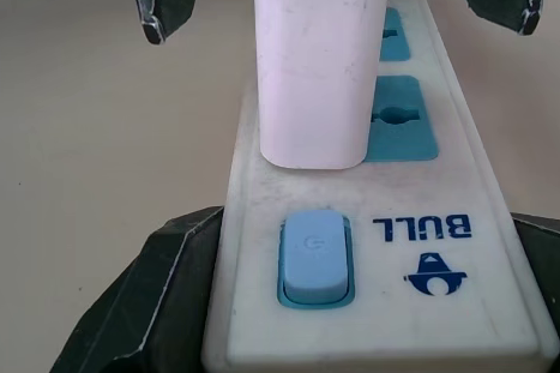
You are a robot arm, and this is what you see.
For a loop over y counting up from 0 in top-left-origin pixel coordinates, which is reached first, the power strip seen at (443, 331) or the blue switch seen at (314, 256)? the blue switch
Packing a shelf left to right in the order shown in the photo, does the power strip seen at (443, 331) go in before or after the blue switch seen at (314, 256)? after
Turn the image upside down: which of the power strip seen at (443, 331) or the blue switch seen at (314, 256) would now appear lower? the blue switch
In image pixel coordinates, with x growing rightward, does the power strip seen at (443, 331) have a larger x value than the blue switch seen at (314, 256)? yes
